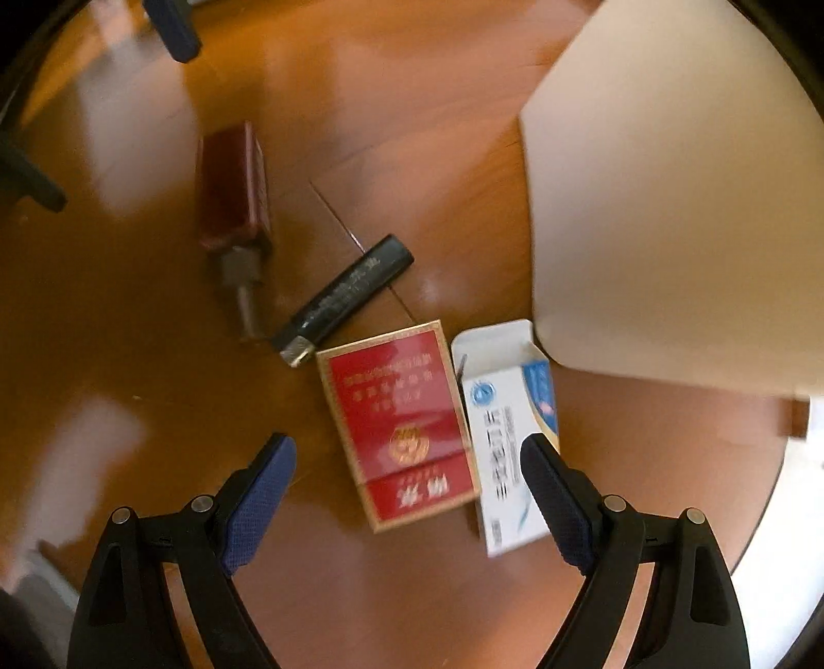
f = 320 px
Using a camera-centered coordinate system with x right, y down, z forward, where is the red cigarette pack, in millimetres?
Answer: (-4, 36, 156)
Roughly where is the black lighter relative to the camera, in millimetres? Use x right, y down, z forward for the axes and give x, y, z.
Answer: (-32, -26, 156)
